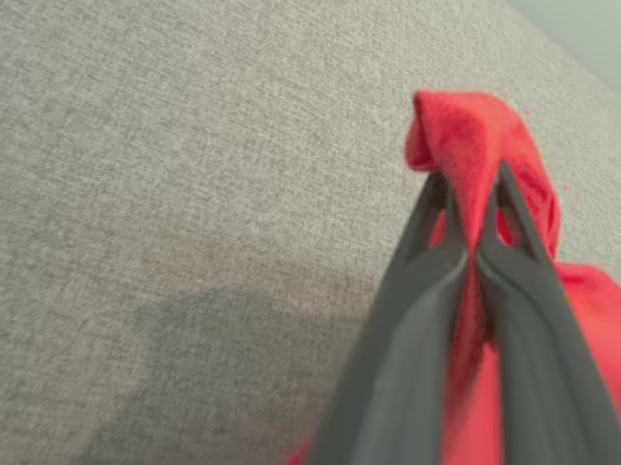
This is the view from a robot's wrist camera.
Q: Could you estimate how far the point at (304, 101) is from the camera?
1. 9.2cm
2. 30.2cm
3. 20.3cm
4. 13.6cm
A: 3
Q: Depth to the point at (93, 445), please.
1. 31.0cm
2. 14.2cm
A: 2
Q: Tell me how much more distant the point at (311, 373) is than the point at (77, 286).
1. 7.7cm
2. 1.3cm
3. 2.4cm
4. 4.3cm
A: 3
